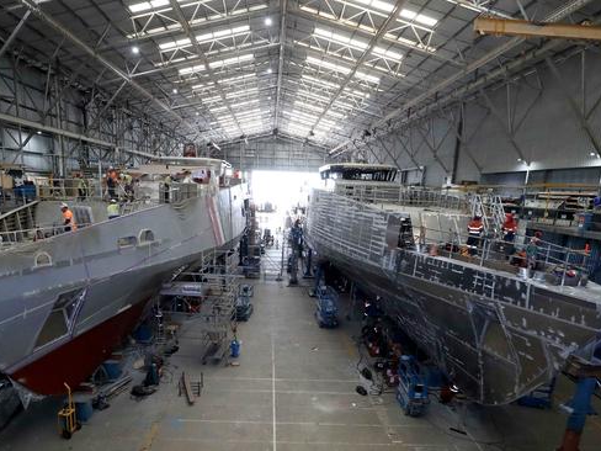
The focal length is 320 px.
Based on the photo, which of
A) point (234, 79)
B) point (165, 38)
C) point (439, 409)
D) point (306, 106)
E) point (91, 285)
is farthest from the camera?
point (306, 106)

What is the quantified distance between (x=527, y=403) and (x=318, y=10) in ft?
52.0

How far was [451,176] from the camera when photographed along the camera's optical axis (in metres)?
22.2

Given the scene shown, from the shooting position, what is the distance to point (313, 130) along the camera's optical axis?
119 ft

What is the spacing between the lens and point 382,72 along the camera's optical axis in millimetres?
17910

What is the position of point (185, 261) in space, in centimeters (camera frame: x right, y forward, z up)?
(-346, 930, -108)

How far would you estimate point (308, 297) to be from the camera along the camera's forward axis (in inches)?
581

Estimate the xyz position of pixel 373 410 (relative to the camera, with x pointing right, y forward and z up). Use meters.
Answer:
(1.68, 7.67, -4.34)

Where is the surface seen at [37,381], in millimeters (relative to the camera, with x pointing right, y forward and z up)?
(-5185, 5902, -3064)

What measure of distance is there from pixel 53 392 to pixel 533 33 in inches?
579

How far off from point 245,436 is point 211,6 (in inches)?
619

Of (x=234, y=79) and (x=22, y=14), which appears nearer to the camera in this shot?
(x=22, y=14)

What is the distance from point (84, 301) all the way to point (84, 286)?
1.19 feet

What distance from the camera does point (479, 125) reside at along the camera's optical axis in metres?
19.3

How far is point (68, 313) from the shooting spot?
20.1 ft

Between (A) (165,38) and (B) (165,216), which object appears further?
(A) (165,38)

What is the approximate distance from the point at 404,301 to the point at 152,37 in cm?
1495

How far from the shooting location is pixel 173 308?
1187 centimetres

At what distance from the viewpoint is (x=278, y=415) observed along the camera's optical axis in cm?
723

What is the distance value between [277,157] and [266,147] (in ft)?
6.75

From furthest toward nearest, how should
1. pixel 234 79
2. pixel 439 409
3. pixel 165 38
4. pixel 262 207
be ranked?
pixel 262 207 > pixel 234 79 > pixel 165 38 > pixel 439 409

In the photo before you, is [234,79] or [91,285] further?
[234,79]

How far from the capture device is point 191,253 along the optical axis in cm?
958
